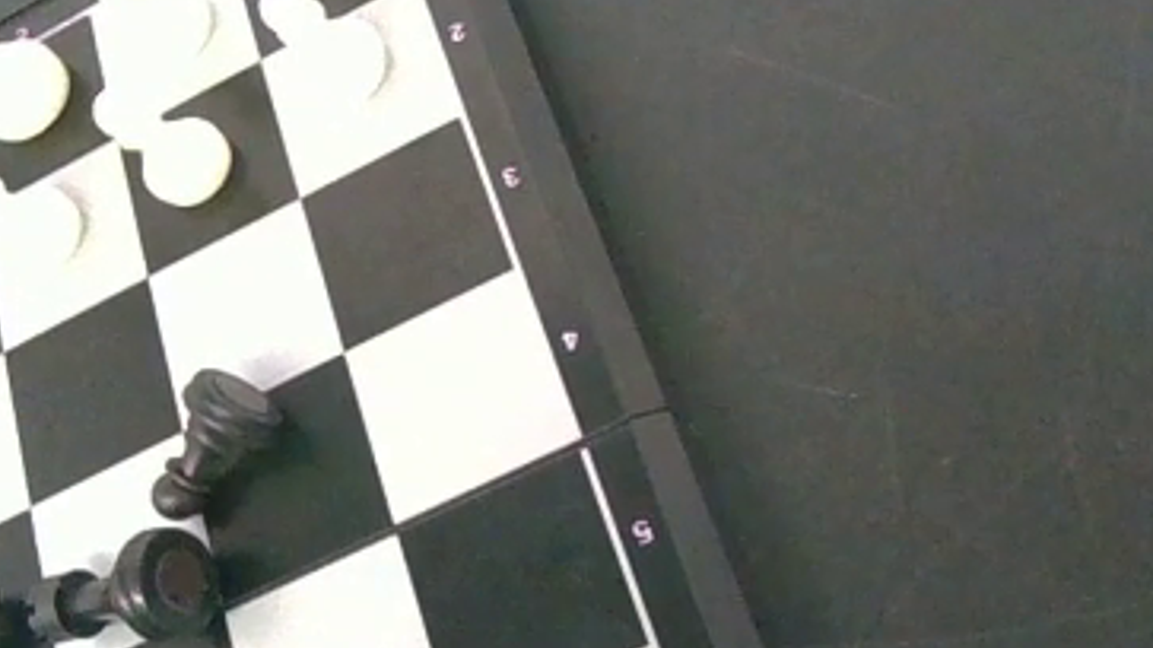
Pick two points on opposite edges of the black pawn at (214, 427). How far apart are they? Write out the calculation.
Actual size ≈ 2.3 cm
Edge pixels: (154, 488), (255, 387)
Size in pixels = sqrt((255 - 154)^2 + (488 - 387)^2) = 143 px
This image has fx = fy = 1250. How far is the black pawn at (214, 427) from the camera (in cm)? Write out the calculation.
Distance = focal length * actual size / size in pixels = 1250 * 2.3 / 143 = 20.1 cm
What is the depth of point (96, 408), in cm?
21.4
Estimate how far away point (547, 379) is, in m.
0.191
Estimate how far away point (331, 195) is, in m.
0.212
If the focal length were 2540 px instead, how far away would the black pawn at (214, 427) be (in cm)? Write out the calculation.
Distance = focal length * actual size / size in pixels = 2540 * 2.3 / 143 = 40.9 cm
